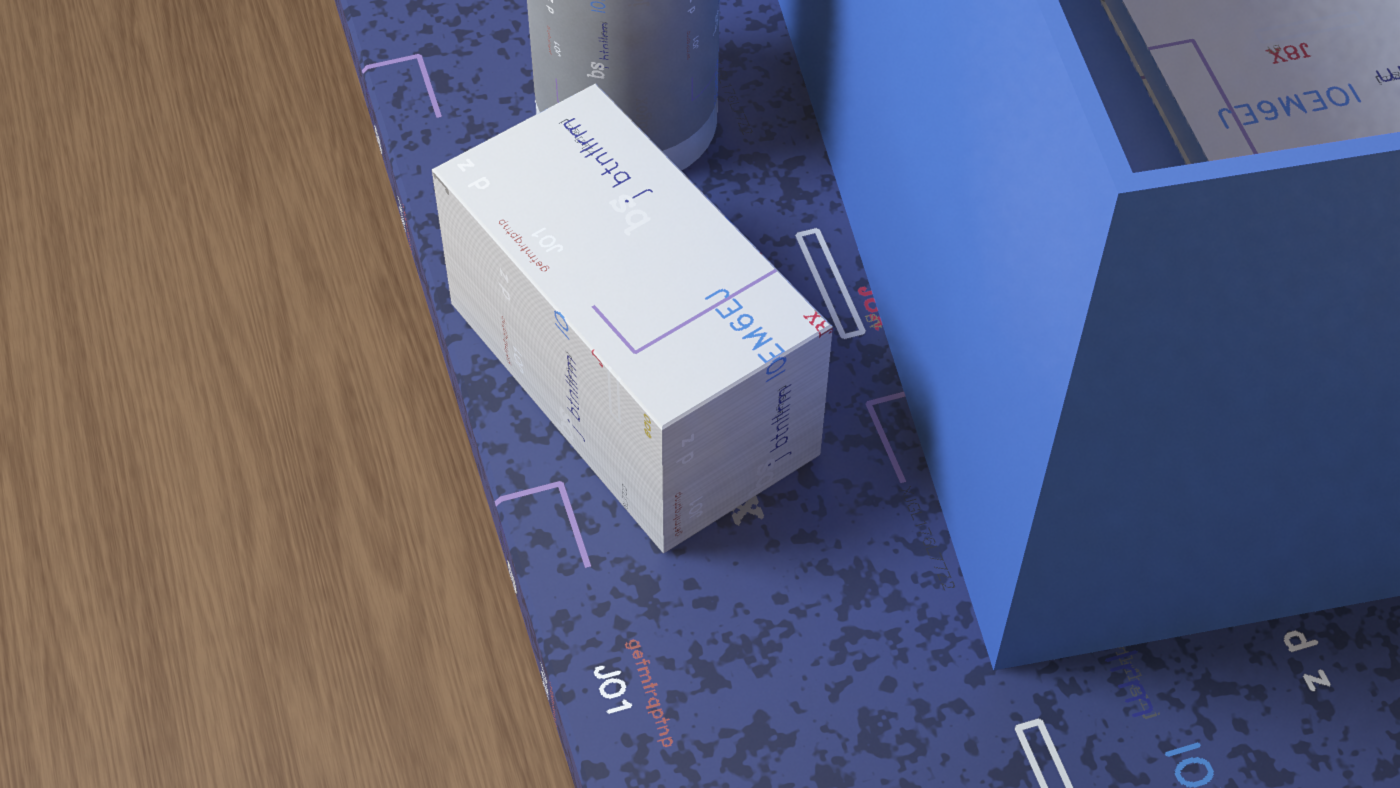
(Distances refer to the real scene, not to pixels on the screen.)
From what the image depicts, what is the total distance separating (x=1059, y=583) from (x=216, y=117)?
156.4cm

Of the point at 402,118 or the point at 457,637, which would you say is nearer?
the point at 402,118

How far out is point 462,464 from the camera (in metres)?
1.782

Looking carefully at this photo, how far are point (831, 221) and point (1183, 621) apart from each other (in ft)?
0.633

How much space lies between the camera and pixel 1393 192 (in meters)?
0.469

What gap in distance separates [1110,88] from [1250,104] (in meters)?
0.052

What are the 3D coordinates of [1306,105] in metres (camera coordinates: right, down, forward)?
(0.215, -0.102, 0.738)

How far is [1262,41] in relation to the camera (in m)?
0.756

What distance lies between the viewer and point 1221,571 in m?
0.606

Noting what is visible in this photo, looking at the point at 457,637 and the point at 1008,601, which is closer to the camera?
the point at 1008,601

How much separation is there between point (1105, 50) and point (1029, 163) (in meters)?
0.284

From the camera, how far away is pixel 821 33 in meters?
0.725

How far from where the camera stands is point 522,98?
763mm

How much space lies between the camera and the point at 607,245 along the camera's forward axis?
0.633 metres

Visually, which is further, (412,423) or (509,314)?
(412,423)

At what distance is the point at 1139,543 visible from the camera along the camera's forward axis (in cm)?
58.1

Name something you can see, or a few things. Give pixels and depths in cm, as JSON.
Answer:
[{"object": "box", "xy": [634, 314], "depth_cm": 61.7}]

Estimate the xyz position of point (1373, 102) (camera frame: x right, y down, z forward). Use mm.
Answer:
(240, -104, 739)
